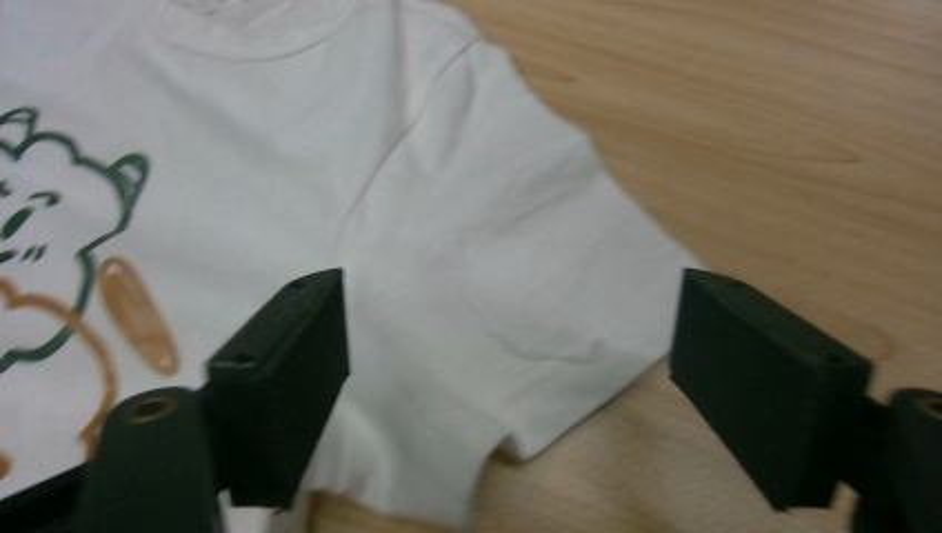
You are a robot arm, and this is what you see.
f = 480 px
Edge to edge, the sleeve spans 4.7 in.
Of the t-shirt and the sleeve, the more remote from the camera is the t-shirt.
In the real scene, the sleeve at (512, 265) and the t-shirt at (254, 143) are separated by 4.3 in, point to point.
